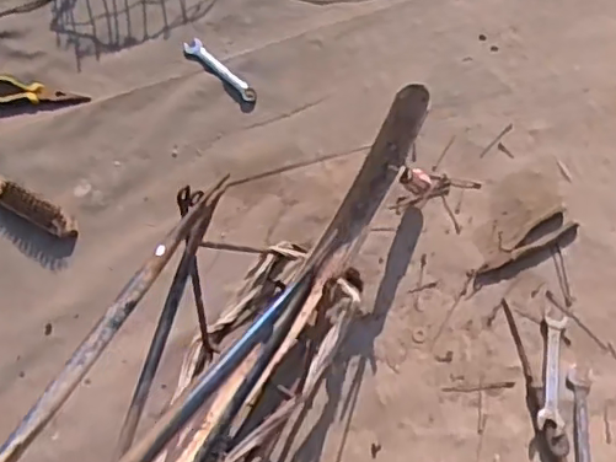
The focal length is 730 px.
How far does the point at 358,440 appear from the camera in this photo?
3.328 ft

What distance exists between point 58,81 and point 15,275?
30.4 centimetres

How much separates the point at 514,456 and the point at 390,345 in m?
0.23

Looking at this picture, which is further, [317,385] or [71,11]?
[71,11]

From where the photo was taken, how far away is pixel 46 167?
1.11m

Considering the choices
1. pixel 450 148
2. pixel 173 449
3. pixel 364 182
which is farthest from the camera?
pixel 450 148

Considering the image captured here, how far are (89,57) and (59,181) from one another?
0.20 m

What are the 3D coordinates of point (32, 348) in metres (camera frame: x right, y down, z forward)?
(-0.394, 0.168, 1.055)

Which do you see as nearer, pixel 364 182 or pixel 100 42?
pixel 364 182

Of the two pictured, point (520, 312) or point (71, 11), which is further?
point (71, 11)

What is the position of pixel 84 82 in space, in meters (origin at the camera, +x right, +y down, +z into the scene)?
(-0.345, -0.229, 1.138)

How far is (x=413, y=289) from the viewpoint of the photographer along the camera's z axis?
1069 millimetres

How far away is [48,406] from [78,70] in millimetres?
728

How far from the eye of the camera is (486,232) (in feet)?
3.53

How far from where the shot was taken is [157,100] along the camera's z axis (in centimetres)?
114.1

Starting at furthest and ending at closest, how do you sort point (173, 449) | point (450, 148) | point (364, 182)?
point (450, 148) > point (364, 182) > point (173, 449)

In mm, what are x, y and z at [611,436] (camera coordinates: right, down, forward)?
(422, 286, 998)

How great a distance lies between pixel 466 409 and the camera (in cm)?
102.1

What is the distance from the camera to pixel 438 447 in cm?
100.7

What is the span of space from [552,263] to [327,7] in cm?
53.3

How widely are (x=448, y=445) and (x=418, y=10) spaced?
26.39 inches

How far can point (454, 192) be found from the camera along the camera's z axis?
110.1 cm

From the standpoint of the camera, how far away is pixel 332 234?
100.2 centimetres
